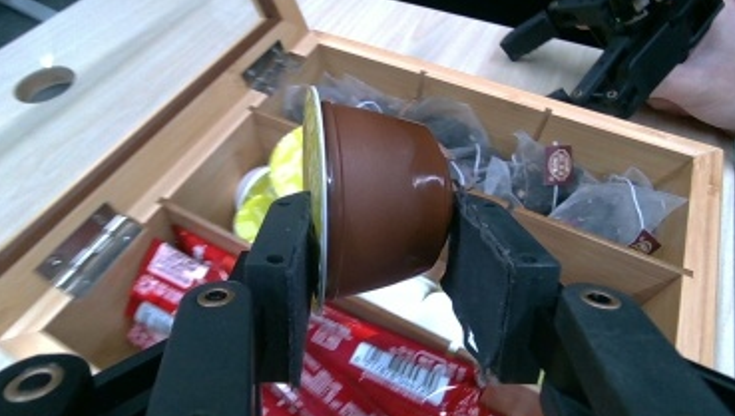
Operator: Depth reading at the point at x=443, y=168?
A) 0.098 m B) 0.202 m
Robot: A
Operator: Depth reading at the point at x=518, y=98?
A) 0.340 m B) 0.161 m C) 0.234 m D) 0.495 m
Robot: C
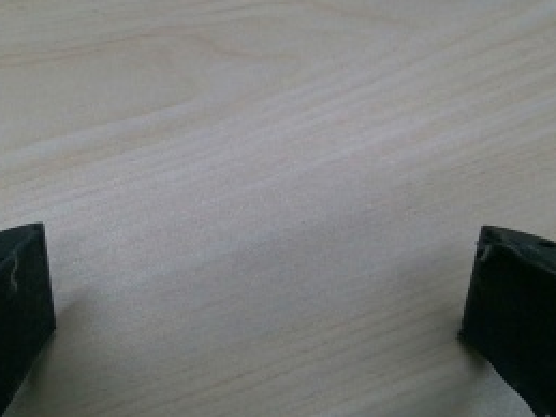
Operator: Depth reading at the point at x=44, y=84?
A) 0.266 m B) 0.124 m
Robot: B
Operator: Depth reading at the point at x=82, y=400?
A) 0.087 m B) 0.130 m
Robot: A
